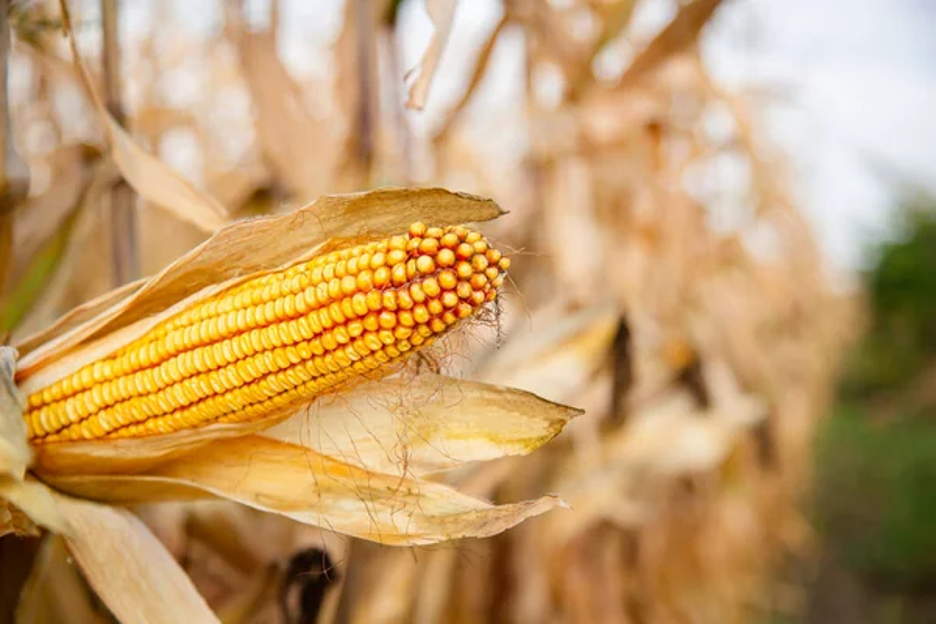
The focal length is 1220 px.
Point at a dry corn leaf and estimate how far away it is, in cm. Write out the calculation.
Pixel: (317, 492)
Endpoints: (55, 478), (556, 506)
Size in pixels = sqrt((556 - 55)^2 + (506 - 478)^2) = 502 px
True size: about 18.2 cm
Depth = focal length * true size / size in pixels = 1220 * 18.2 / 502 = 44.2 cm
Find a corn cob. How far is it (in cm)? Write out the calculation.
Pixel: (278, 340)
Endpoints: (30, 429), (507, 261)
Size in pixels = sqrt((507 - 30)^2 + (429 - 261)^2) = 506 px
True size: about 16.7 cm
Depth = focal length * true size / size in pixels = 1220 * 16.7 / 506 = 40.3 cm
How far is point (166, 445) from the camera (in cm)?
43.9
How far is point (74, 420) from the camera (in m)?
0.44
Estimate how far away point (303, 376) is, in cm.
40.7
